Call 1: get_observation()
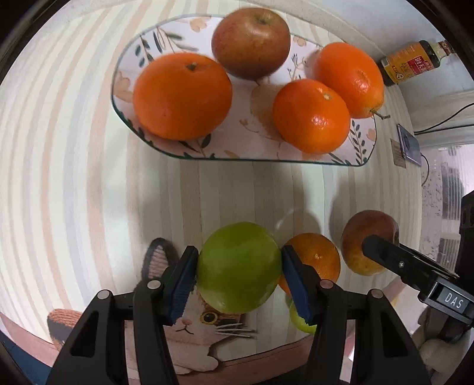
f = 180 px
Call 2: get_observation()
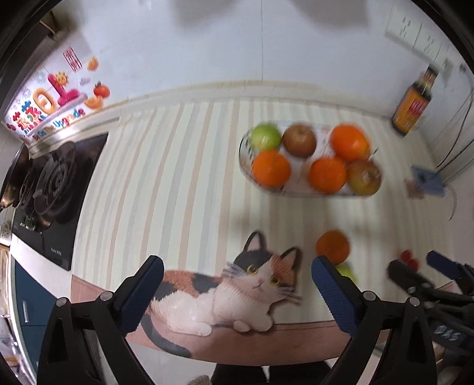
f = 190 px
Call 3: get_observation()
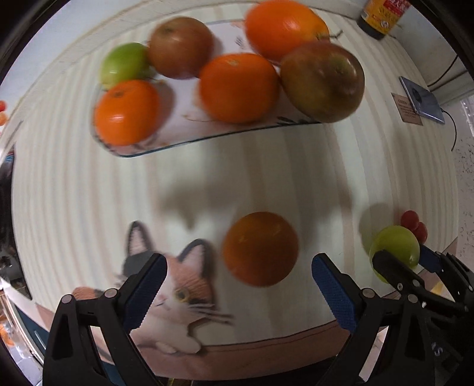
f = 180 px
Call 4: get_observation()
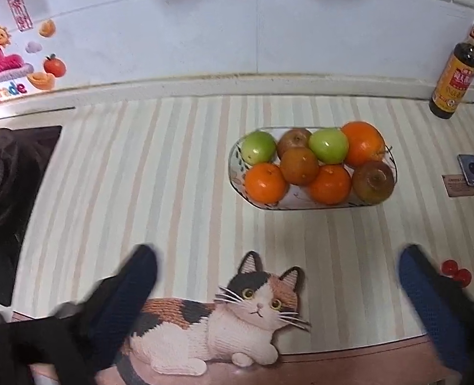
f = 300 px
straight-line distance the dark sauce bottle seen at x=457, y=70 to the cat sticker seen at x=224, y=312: 591mm
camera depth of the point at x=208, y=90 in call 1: 83mm
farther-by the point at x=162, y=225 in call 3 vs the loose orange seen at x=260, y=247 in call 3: 49mm
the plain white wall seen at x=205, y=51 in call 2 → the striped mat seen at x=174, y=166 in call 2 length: 264mm
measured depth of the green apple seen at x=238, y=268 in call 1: 94mm
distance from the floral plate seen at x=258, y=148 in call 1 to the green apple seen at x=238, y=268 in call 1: 85mm
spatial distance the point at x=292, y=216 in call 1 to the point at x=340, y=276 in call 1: 113mm
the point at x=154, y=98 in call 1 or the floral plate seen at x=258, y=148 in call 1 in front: the point at x=154, y=98 in call 1
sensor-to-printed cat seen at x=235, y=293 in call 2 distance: 255mm
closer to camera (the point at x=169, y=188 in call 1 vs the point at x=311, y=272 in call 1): the point at x=311, y=272 in call 1
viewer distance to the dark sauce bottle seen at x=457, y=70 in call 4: 430mm
